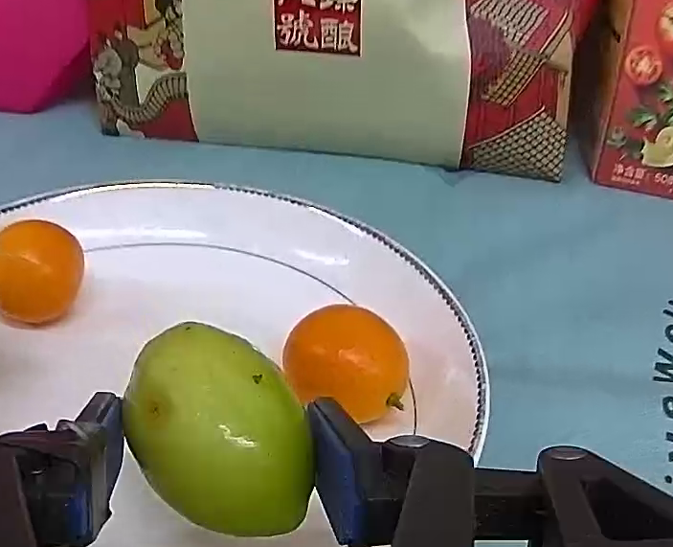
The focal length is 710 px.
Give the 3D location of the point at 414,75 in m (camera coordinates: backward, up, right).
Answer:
(-0.323, 0.091, 0.038)

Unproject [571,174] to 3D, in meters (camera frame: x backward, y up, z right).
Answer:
(-0.365, 0.051, 0.126)

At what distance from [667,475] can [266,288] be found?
0.160m

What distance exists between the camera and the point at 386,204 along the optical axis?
33.1 centimetres

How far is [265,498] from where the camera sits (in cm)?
12.0

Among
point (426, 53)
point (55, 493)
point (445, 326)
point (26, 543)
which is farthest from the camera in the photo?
point (426, 53)

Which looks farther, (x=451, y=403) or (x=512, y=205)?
(x=512, y=205)

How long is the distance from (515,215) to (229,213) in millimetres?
137

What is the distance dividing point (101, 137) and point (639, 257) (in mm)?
287

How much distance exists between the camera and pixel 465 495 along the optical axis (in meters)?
0.085

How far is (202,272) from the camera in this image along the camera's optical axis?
0.270m

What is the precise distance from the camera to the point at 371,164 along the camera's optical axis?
36.0cm

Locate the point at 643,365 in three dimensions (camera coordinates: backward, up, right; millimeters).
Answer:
(-256, -36, 119)

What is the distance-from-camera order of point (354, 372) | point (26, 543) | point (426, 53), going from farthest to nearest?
point (426, 53)
point (354, 372)
point (26, 543)

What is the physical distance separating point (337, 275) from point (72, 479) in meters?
0.178

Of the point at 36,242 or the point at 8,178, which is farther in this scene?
the point at 8,178

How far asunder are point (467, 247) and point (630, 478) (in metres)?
0.224

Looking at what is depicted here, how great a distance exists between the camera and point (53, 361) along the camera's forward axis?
0.224m

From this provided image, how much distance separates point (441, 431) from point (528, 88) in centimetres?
19.8

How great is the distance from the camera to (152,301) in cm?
25.6

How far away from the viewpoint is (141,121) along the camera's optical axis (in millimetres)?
371

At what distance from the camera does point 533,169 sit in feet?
1.161

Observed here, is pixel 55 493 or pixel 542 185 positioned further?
pixel 542 185
